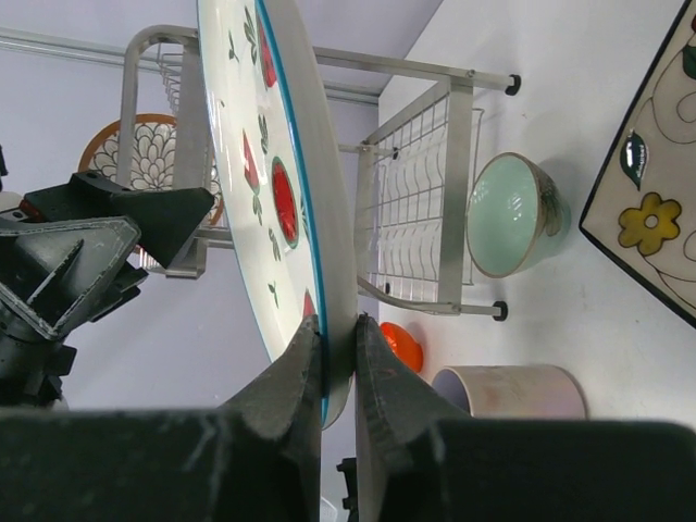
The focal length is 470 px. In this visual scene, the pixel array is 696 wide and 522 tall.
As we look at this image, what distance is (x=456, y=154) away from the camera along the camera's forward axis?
532mm

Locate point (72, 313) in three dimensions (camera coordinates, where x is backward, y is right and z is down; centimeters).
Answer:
(-26.0, -15.4, 2.9)

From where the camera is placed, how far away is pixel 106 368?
2.791ft

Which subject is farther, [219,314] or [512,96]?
[219,314]

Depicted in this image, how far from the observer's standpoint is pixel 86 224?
250 mm

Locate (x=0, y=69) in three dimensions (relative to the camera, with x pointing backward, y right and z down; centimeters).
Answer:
(-87.3, -65.2, -36.0)

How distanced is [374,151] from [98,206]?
59.6 centimetres

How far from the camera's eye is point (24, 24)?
85.5 cm

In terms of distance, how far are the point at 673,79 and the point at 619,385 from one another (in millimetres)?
232

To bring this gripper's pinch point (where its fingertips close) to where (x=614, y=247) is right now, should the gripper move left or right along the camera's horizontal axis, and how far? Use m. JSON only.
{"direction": "right", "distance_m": 0.210}

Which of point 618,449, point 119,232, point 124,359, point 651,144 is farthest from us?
point 124,359

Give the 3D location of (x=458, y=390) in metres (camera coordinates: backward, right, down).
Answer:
(-0.426, 0.100, 0.118)

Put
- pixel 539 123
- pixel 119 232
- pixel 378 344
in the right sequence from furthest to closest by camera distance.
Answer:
pixel 539 123 → pixel 119 232 → pixel 378 344

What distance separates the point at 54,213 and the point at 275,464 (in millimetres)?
346

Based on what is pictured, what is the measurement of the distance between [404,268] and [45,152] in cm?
70.4

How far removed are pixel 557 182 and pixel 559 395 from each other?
8.06 inches

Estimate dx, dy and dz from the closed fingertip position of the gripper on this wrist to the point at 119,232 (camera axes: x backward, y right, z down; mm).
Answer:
(-99, -120, -35)

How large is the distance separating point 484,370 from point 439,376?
42 millimetres

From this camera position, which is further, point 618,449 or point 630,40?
point 630,40

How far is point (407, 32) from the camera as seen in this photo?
2.756ft

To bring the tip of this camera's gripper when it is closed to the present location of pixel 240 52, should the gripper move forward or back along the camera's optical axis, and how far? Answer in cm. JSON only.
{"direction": "forward", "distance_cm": 3.3}

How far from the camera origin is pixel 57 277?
26.0 cm

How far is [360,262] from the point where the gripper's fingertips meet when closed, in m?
0.72

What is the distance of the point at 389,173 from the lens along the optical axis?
0.87 m

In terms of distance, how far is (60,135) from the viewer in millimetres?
887

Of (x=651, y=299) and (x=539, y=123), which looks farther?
(x=539, y=123)

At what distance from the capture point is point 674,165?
12.95 inches
